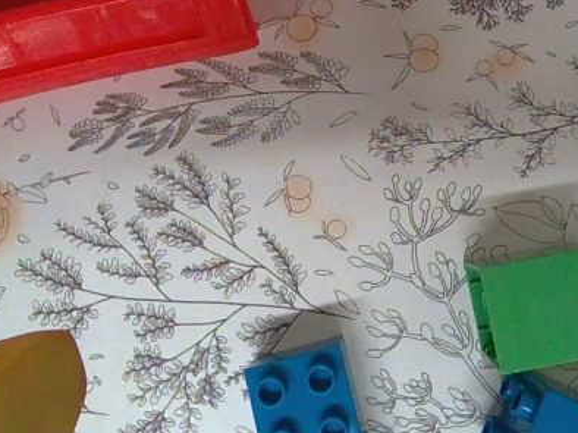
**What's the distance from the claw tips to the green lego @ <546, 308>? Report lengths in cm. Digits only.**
9.4

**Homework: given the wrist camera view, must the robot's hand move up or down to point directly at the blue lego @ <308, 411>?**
down

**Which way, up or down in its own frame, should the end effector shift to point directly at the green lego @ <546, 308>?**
down

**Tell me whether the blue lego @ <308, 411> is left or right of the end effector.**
left

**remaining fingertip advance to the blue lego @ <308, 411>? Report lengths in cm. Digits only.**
5.6

